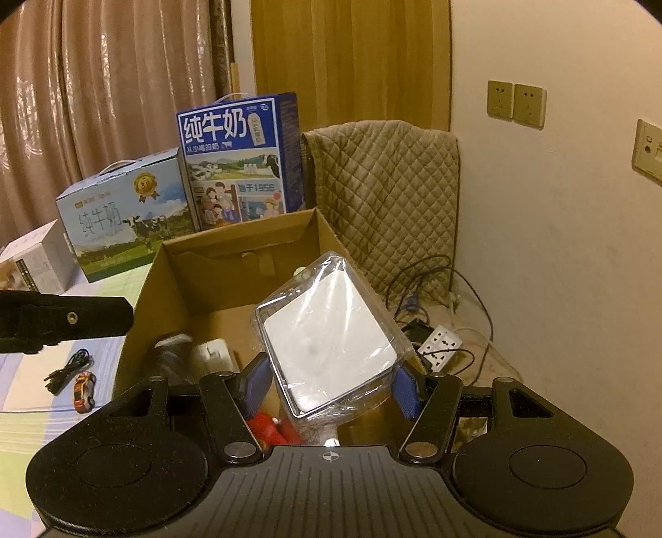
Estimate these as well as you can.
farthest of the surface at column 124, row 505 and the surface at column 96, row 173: the surface at column 96, row 173
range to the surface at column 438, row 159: 71.6 cm
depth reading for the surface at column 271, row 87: 55.5 cm
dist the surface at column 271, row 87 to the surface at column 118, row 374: 61.5 cm
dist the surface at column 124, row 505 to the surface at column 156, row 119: 158.0 cm
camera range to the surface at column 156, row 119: 113.3 cm
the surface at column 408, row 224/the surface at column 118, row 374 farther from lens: the surface at column 408, row 224
